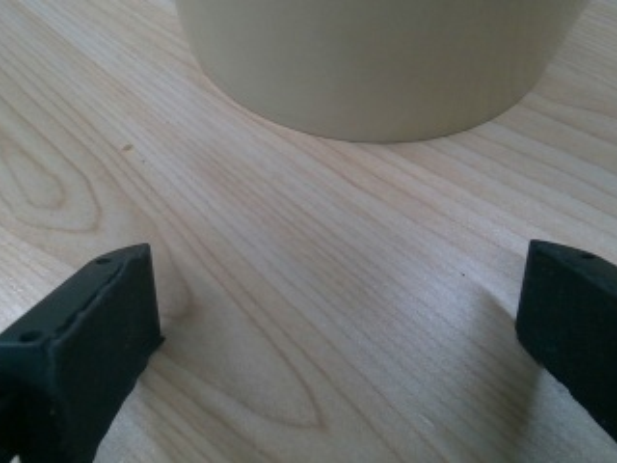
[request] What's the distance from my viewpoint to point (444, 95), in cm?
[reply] 11.4 cm
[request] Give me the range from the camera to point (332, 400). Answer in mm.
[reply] 92 mm
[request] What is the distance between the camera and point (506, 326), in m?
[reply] 0.101 m
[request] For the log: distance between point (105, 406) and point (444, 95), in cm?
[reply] 10.6 cm
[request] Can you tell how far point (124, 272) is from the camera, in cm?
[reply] 6.7 cm
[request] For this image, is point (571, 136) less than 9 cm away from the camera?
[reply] no
